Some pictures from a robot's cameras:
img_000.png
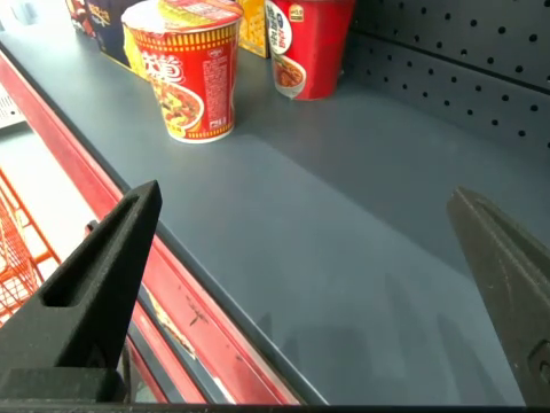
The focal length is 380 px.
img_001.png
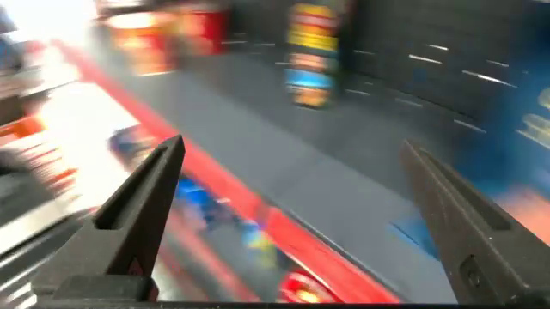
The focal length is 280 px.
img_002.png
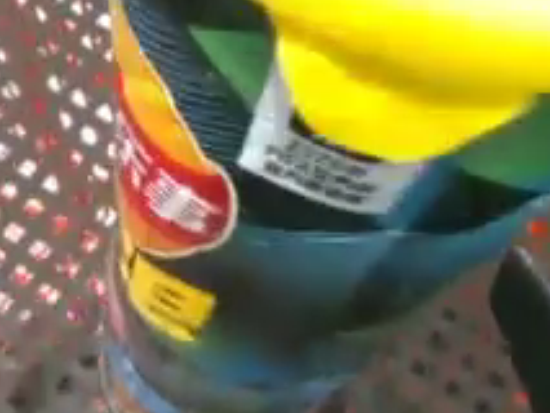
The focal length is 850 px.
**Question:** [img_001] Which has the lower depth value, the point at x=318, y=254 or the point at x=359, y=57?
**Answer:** the point at x=318, y=254

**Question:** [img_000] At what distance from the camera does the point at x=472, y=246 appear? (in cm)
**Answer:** 10.7 centimeters

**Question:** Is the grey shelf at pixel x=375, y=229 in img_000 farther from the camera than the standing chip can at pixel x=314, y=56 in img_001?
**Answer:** no

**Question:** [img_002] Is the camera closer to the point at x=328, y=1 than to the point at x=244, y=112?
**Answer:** yes

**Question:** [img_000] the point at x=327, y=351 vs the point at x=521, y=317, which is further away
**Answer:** the point at x=327, y=351

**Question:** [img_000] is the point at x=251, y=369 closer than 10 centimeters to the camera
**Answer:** no

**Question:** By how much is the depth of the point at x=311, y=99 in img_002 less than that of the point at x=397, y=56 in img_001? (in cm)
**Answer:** 35.5 centimeters

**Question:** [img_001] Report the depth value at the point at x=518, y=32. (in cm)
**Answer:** 34.1 centimeters

